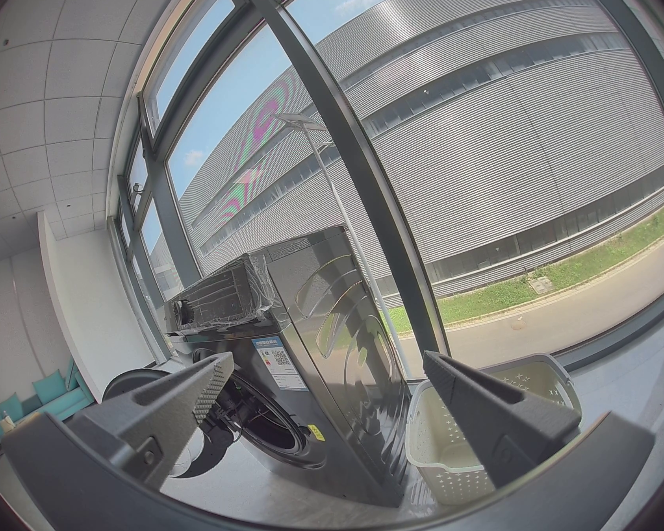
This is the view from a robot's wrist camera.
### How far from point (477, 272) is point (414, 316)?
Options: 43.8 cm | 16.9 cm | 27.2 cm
27.2 cm

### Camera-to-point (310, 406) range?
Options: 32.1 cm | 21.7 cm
32.1 cm

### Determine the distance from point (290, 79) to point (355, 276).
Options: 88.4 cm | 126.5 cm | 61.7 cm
88.4 cm

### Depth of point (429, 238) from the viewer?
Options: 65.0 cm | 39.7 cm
65.0 cm

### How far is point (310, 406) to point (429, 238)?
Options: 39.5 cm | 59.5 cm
59.5 cm

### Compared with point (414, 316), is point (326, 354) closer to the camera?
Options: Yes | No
Yes

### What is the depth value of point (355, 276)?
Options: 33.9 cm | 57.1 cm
57.1 cm

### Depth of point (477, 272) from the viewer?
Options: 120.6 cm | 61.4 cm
61.4 cm

